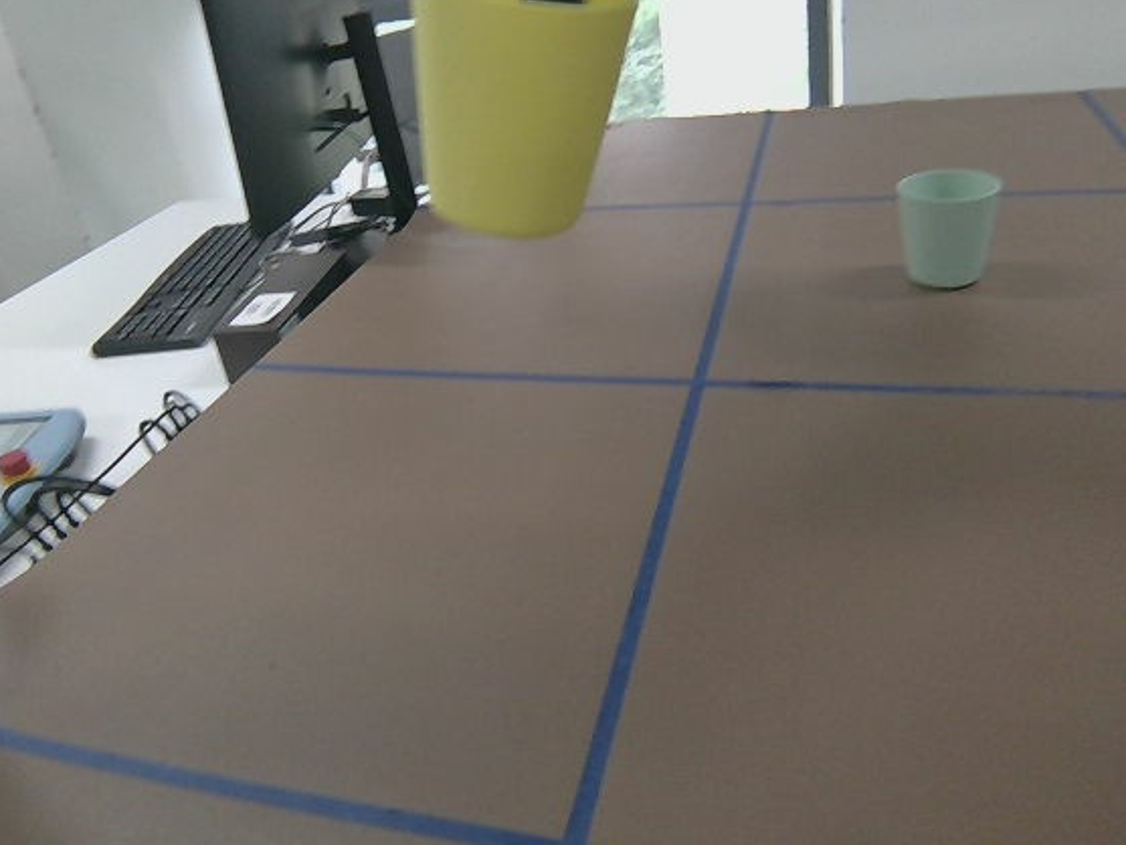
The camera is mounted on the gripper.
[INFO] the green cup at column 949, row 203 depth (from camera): 753 mm.
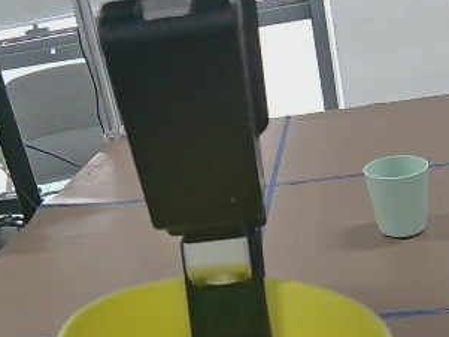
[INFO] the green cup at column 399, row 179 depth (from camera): 818 mm.
